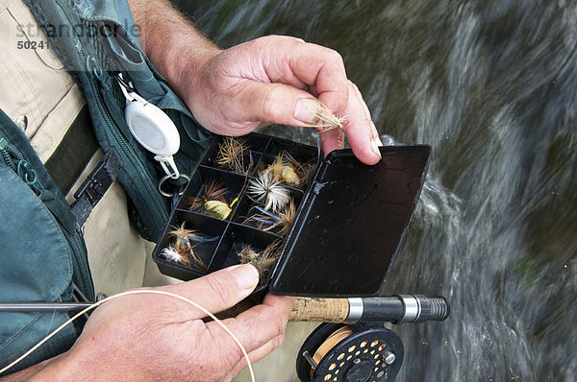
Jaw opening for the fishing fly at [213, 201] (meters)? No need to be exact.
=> Approximately 0.02 m.
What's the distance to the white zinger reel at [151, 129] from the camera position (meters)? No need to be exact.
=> Approximately 0.42 m.
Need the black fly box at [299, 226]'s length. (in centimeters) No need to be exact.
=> Approximately 15 cm.
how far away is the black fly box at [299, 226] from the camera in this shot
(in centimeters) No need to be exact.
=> Approximately 42 cm.
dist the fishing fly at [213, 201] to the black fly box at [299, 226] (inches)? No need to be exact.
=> Approximately 2 in.
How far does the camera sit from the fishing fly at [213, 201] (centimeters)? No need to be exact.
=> Approximately 44 cm.
